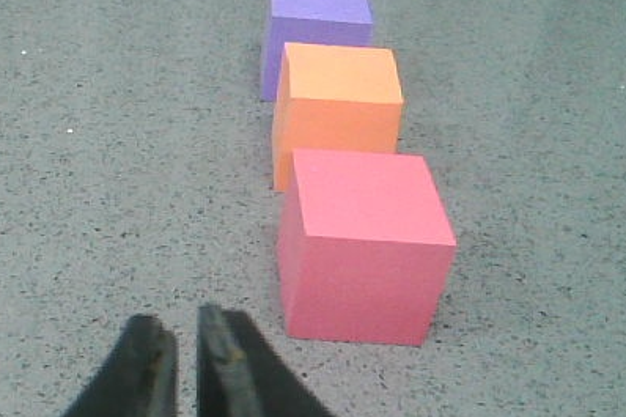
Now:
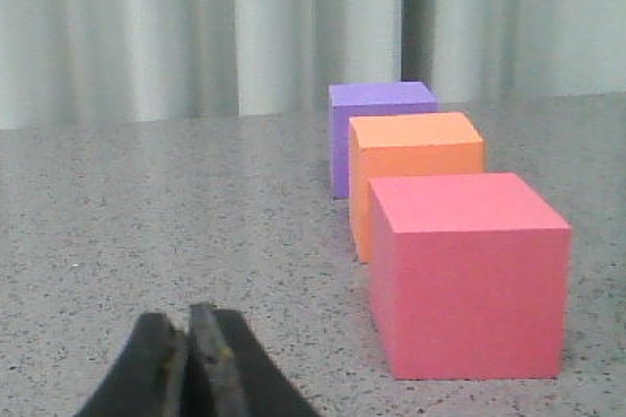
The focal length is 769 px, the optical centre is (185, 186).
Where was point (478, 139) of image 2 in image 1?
[399, 96]
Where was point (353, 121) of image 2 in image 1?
[287, 48]
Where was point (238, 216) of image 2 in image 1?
[166, 115]
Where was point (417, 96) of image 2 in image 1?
[354, 12]
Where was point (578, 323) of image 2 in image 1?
[449, 284]
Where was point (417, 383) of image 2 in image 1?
[305, 343]
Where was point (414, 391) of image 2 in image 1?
[301, 352]
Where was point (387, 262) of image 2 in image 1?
[296, 245]
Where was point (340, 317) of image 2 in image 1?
[249, 259]
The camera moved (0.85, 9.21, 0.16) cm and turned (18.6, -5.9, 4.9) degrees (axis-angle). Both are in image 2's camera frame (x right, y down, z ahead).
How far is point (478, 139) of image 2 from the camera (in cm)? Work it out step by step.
Match in image 1: (399, 96)
Lens distortion: small
Without the rotation = (399, 96) rotated by (-18.6, 5.9, -4.9) degrees = (493, 327)
Shift in y = 327 − 139 = 188 px
Pixels from centre = 327 − 186 = 141 px
Depth = (focal length × move down − pixels from centre × move ahead) / shift = (769 × 9.21 − 141 × 0.16) / 188 = (7082.49 − 22.56) / 188 = 7059.93 / 188 = 37.6 cm
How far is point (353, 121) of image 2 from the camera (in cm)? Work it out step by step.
Match in image 1: (287, 48)
Lens distortion: small
Without the rotation = (287, 48) rotated by (-18.6, 5.9, -4.9) degrees = (367, 288)
Shift in y = 288 − 121 = 167 px
Pixels from centre = 288 − 186 = 102 px
Depth = (focal length × move down − pixels from centre × move ahead) / shift = (769 × 9.21 − 102 × 0.16) / 167 = (7082.49 − 16.32) / 167 = 7066.17 / 167 = 42.3 cm
